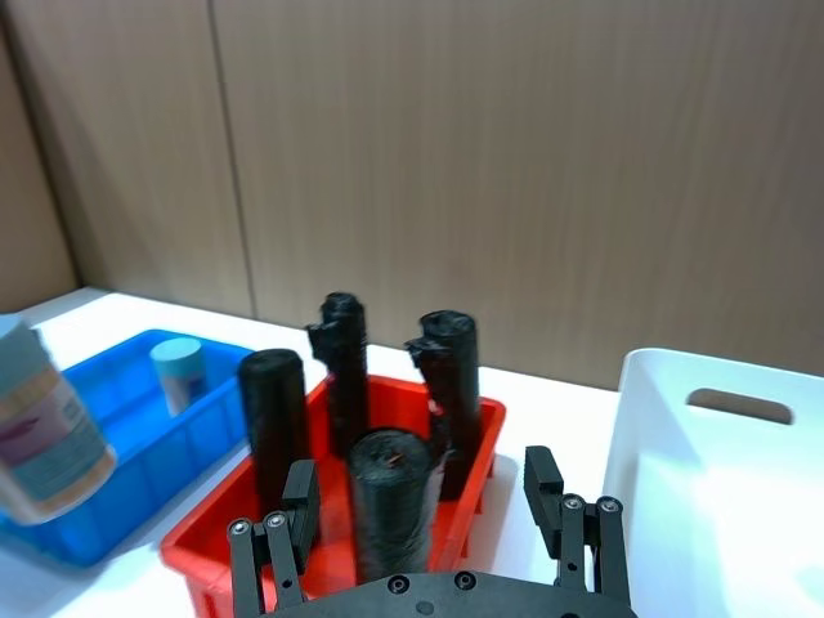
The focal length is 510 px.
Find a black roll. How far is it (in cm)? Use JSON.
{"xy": [271, 374], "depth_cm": 32.6}
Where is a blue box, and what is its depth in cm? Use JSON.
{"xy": [164, 449], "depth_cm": 42.1}
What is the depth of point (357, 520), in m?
0.254
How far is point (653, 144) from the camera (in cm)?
48.9
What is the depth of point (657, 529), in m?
0.412
